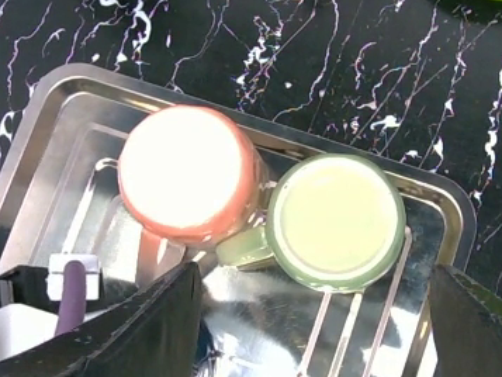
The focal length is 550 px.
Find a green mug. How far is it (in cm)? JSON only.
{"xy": [332, 228], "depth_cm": 31.5}
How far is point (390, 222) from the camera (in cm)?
31.3
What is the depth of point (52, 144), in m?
0.420
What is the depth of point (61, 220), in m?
0.412
